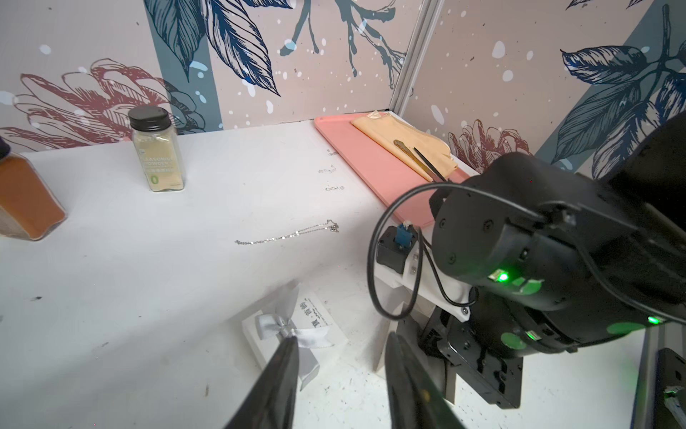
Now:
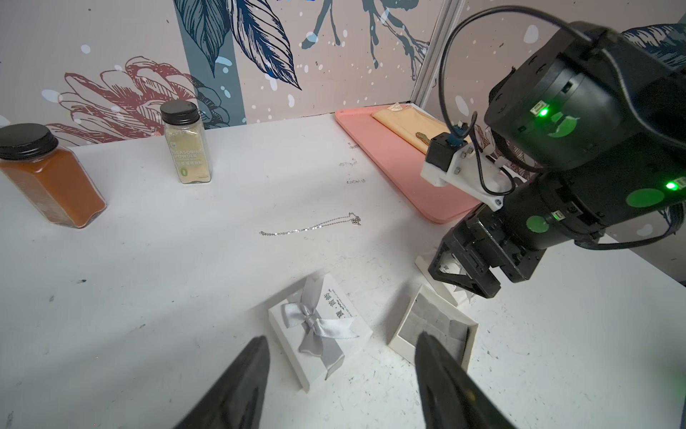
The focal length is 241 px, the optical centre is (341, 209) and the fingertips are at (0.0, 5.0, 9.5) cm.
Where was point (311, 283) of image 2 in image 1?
[286, 292]
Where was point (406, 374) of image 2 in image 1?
[381, 380]
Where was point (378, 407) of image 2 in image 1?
[354, 415]
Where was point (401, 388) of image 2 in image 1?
[377, 394]
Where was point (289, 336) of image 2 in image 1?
[262, 348]
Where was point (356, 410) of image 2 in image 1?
[332, 419]
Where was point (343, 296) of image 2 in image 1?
[319, 304]
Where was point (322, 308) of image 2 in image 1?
[297, 318]
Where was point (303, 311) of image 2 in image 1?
[277, 322]
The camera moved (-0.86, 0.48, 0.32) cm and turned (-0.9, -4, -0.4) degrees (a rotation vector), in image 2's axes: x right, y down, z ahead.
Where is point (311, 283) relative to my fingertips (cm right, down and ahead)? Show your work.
Match in image 1: (286, 292)
Lens distortion: small
With the camera's turn undone = (286, 292) rotated by (0.9, 4, 0.4) degrees = (303, 286)
Disparity in x = 303 − 311 = -8 px, too small to triangulate
Estimated depth ≈ 25.6 cm
Right of the camera ≈ -3.2 cm
Down from the camera ≈ 7.3 cm
Offset = (right, down, depth) − fingertips = (-3.2, 7.3, 25.6) − (0.0, 5.0, 9.5) = (-3.2, 2.3, 16.1) cm
Would closing now pinch that exact spot? no
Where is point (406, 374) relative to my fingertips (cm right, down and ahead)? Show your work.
Match in image 1: (381, 380)
Lens distortion: small
With the camera's turn undone = (381, 380) rotated by (0.9, 4, 0.4) degrees = (397, 377)
Disparity in x = 397 − 406 = -9 px, too small to triangulate
Estimated depth ≈ 25.1 cm
Right of the camera ≈ 6.7 cm
Down from the camera ≈ 16.1 cm
Offset = (right, down, depth) − fingertips = (6.7, 16.1, 25.1) − (0.0, 5.0, 9.5) = (6.7, 11.1, 15.6) cm
Would closing now pinch that exact spot? no
